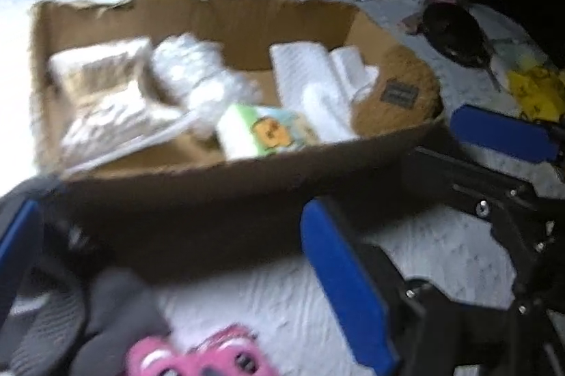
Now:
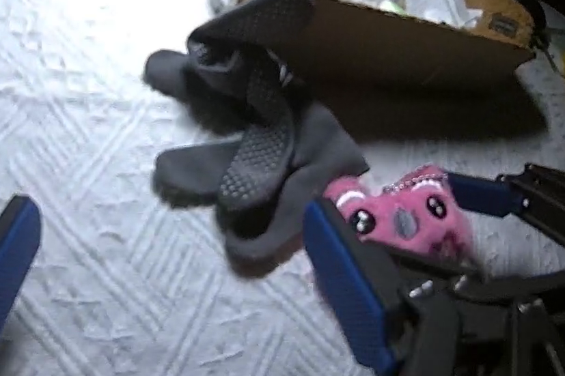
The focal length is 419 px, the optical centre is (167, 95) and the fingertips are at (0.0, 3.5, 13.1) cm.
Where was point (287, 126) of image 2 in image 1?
[78, 297]
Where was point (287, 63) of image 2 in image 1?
[82, 227]
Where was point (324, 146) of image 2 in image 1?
[116, 314]
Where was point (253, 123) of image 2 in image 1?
[55, 288]
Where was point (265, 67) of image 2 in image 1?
[49, 242]
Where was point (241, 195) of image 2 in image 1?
[26, 371]
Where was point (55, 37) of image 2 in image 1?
out of view
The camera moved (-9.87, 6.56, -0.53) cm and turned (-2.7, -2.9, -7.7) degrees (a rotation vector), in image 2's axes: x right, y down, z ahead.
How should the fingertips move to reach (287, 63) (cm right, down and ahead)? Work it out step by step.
Same point in image 1: (82, 227)
Lens distortion: small
With the camera's turn undone = (82, 227) rotated by (2.7, 2.9, 7.7) degrees = (90, 194)
Shift in x = 90 - 287 = -197 px
Pixels from centre = 90 - 167 = -77 px
Depth = (focal length * move right - pixels from centre * move ahead) / shift = (419 * (-9.87) - (-77) * (-0.53)) / (-197) = (-4135.53 - 40.81) / (-197) = -4176.34 / (-197) = 21.2 cm
Right of the camera ~ 6.2 cm
Down from the camera ~ -1.7 cm
From the fingertips = (right, down, depth) - fingertips = (6.2, -1.7, 21.2) - (0.0, 3.5, 13.1) = (6.2, -5.2, 8.1) cm
Between the fingers? no
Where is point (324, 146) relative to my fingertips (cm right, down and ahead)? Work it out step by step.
Same point in image 1: (116, 314)
Lens distortion: too large to triangulate
Depth by eye ~ 18.4 cm
Right of the camera ~ 7.3 cm
Down from the camera ~ 2.4 cm
From the fingertips = (right, down, depth) - fingertips = (7.3, 2.4, 18.4) - (0.0, 3.5, 13.1) = (7.3, -1.1, 5.3) cm
Between the fingers? no
